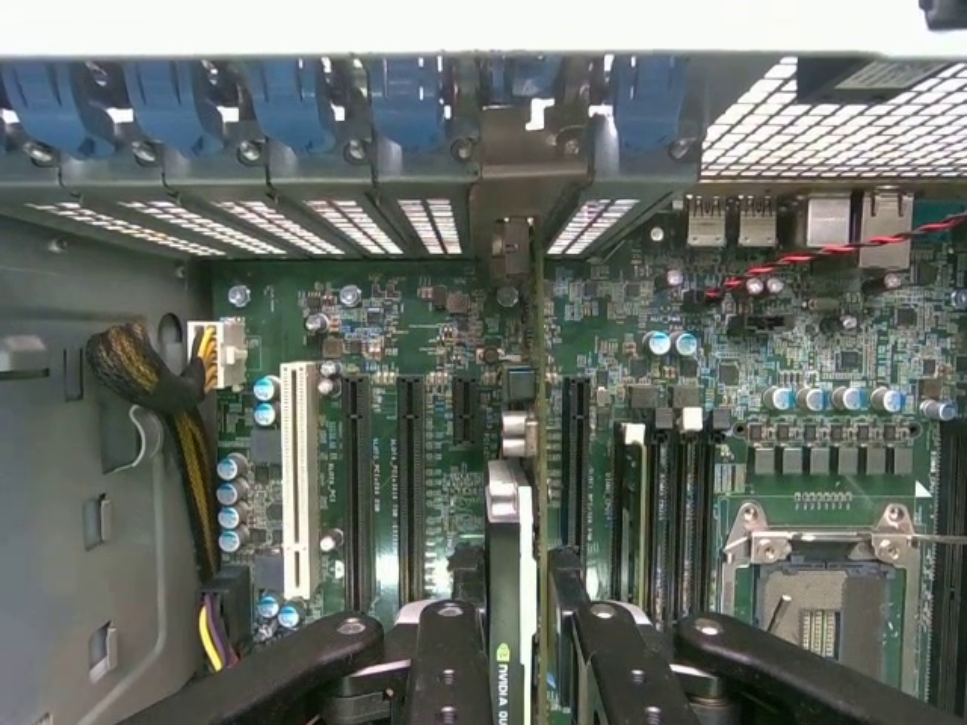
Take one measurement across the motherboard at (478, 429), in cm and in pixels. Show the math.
Actual size ~ 28.0 cm
Edges: (218, 409), (951, 466)
Apparent size = sqrt((951 - 218)**2 + (466 - 409)**2) = 735 px
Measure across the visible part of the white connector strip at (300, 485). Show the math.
Actual size ~ 8.5 cm
Edges: (298, 363), (302, 597)
Apparent size = sqrt((302 - 298)**2 + (597 - 363)**2) = 234 px
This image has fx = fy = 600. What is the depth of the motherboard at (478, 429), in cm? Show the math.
Distance from the camera = focal length * actual size / apparent size = 600 * 28.0 / 735 = 22.9 cm
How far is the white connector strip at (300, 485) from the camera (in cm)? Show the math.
Distance from the camera = focal length * actual size / apparent size = 600 * 8.5 / 234 = 21.8 cm
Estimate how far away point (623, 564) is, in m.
0.225
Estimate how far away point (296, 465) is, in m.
0.215
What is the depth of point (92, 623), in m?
0.167
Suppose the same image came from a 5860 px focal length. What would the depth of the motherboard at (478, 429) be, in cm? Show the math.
Distance from the camera = focal length * actual size / apparent size = 5860 * 28.0 / 735 = 223.2 cm
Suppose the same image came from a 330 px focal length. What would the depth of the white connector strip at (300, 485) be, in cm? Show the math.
Distance from the camera = focal length * actual size / apparent size = 330 * 8.5 / 234 = 12.0 cm
